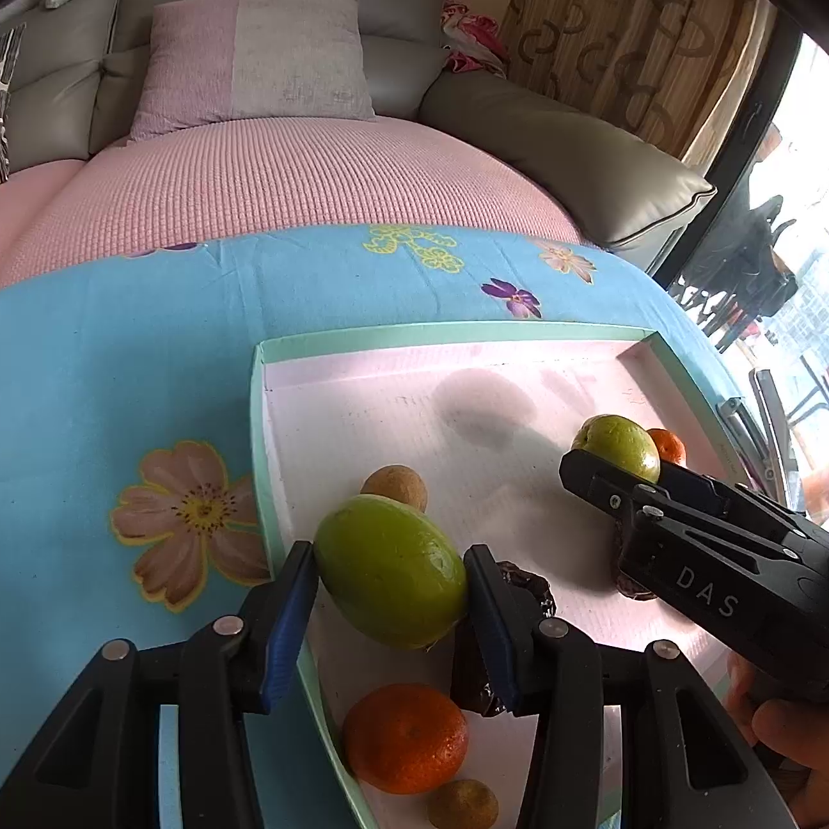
(1) width of the smooth green oval mango?
1) 1.5 inches 2) 2.5 inches
Solution: 1)
(2) Please determine how far apart the round orange mandarin at x=404, y=737 and the pink waffle-weave seat cover at x=284, y=183 are.
1) 4.2 inches 2) 16.3 inches 3) 2.1 inches 4) 8.3 inches
Solution: 2)
(3) How far is the blue flower-printed cloth at x=60, y=394 to the smooth green oval mango at x=391, y=570?
1) 11.0 inches 2) 5.2 inches 3) 7.5 inches 4) 3.5 inches
Solution: 3)
(4) The pink waffle-weave seat cover — depth?
1) 24.4 inches 2) 6.0 inches 3) 3.0 inches 4) 12.1 inches
Solution: 4)
